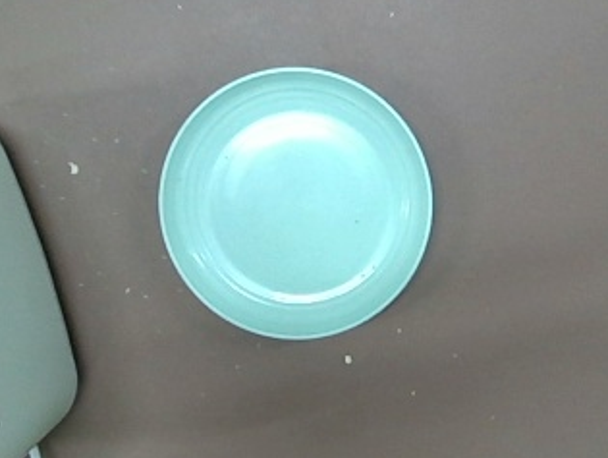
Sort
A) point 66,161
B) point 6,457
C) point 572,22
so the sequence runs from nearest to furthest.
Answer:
point 6,457 → point 572,22 → point 66,161

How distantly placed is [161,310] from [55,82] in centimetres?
18.9

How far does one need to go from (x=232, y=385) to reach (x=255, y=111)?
21.4 cm

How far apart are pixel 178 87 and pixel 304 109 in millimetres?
96

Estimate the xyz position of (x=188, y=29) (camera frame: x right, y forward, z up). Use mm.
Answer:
(-85, 560, 147)

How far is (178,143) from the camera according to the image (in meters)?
0.549

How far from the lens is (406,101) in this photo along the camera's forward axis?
0.556 meters

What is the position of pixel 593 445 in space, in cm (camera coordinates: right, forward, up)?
(23.2, 58.1, -17.3)

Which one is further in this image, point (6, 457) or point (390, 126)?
point (390, 126)

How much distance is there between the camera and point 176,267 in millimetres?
585

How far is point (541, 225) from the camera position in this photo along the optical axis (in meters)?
0.561

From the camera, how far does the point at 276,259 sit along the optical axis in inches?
22.50

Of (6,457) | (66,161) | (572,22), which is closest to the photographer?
(6,457)

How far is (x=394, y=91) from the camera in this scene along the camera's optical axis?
556 millimetres

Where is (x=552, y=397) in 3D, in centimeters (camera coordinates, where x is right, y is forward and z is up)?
(19.8, 57.8, -13.3)

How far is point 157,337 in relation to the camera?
59.3cm

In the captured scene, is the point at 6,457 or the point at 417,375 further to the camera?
the point at 417,375

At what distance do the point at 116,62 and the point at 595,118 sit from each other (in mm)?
361

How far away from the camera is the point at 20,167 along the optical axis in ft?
1.908

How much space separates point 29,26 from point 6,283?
0.195 meters

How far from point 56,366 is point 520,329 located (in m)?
0.347

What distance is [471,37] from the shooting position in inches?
21.53
